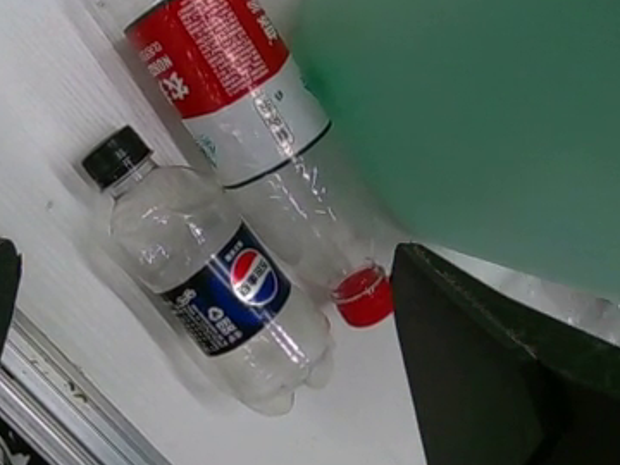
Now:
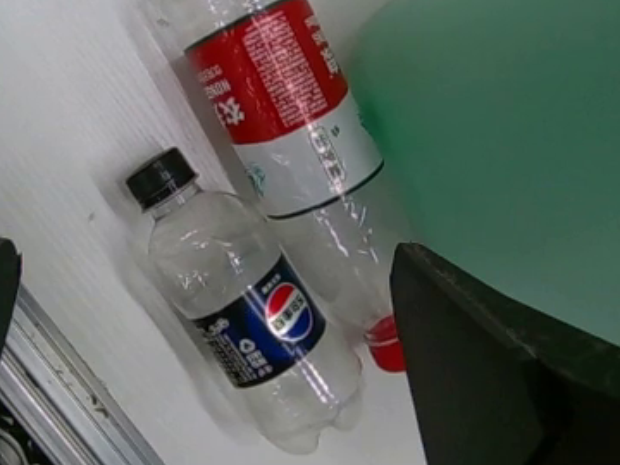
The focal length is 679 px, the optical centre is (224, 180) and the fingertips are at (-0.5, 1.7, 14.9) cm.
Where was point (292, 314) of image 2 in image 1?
[257, 279]
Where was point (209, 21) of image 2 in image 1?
out of view
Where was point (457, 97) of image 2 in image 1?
[393, 50]
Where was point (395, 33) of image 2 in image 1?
out of view
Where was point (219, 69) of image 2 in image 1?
[159, 46]
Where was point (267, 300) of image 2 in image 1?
[231, 267]
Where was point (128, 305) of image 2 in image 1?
[94, 287]
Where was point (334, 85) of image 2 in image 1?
[274, 51]
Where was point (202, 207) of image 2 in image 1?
[159, 182]
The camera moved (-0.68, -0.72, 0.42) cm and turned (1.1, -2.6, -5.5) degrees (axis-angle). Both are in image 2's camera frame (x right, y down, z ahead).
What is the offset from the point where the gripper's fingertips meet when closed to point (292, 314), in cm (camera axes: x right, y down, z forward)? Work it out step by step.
In image 1: (257, 279)
Lens distortion: small
Corrected for the turn = (257, 279) rotated by (-1.1, 2.6, 5.5) degrees = (278, 297)
Disparity in y = 297 - 314 = -17 px
Pixels from centre = 297 - 180 = 117 px
Depth = (focal length * move down - pixels from centre * move ahead) / disparity = (679 * (-0.72) - 117 * 0.42) / (-17) = (-488.88 - 49.14) / (-17) = -538.02 / (-17) = 31.6 cm
Right of the camera = (x - centre x) * depth / focal length = (292 - 224) * 31.6 / 679 = 3.2 cm
Down from the camera = (y - centre y) * depth / focal length = (314 - 180) * 31.6 / 679 = 6.2 cm
Offset = (right, down, depth) - fingertips = (3.2, 6.2, 31.6) - (-0.5, 1.7, 14.9) = (3.7, 4.5, 16.7) cm
Would closing now pinch that exact spot? no
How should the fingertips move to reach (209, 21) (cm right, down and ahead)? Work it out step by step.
In image 1: out of view, so can't triangulate
Estimated depth: about 30.5 cm
Right of the camera = (x - centre x) * depth / focal length = (209 - 224) * 30.5 / 679 = -0.7 cm
Down from the camera = (y - centre y) * depth / focal length = (21 - 180) * 30.5 / 679 = -7.1 cm
Offset = (right, down, depth) - fingertips = (-0.7, -7.1, 30.5) - (-0.5, 1.7, 14.9) = (-0.2, -8.8, 15.6) cm
Would closing now pinch that exact spot? no
